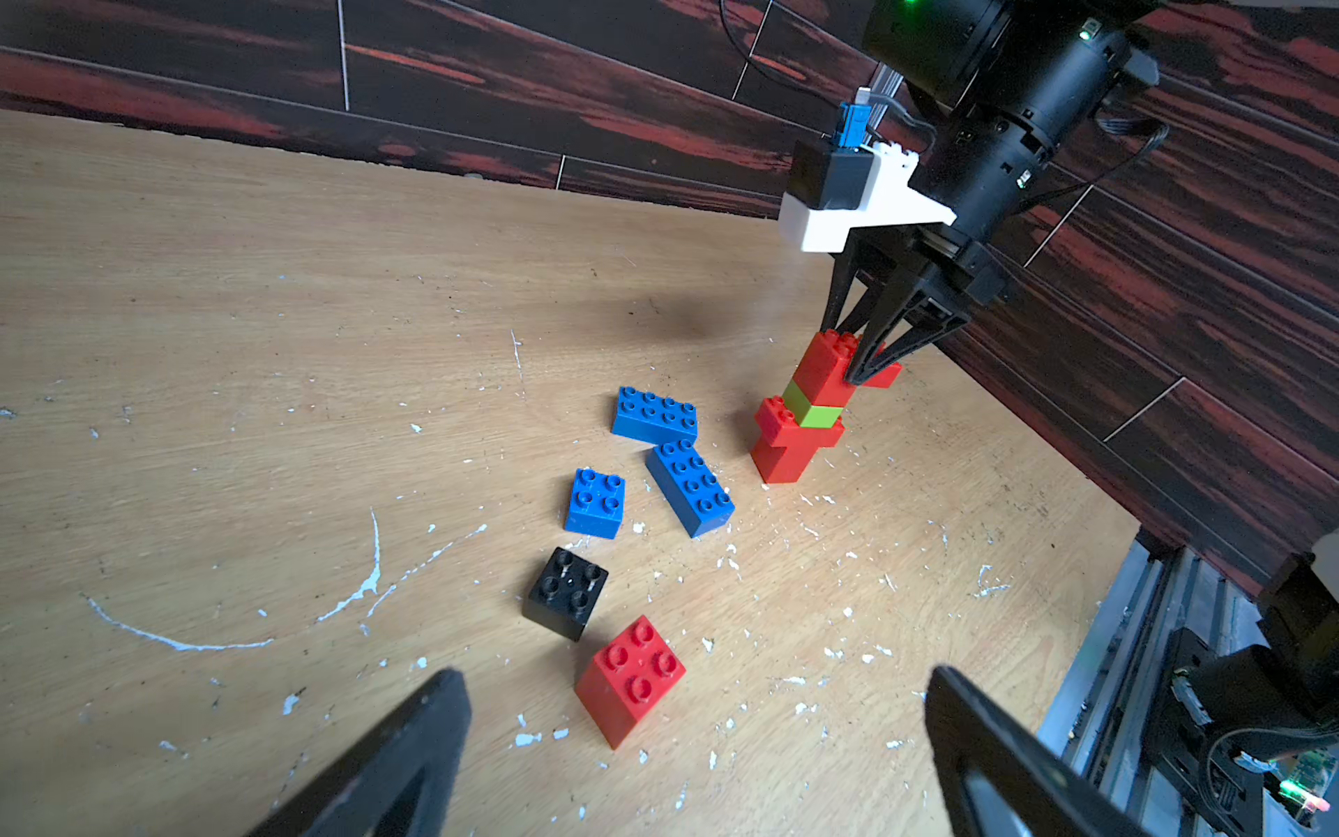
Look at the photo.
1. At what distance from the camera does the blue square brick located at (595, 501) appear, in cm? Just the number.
28.0
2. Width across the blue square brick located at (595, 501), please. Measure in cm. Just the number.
3.2
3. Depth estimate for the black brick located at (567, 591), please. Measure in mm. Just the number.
238
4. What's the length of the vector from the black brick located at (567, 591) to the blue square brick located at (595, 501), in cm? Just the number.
5.6
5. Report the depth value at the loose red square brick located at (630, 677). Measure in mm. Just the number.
205
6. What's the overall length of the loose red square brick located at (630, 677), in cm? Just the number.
4.7
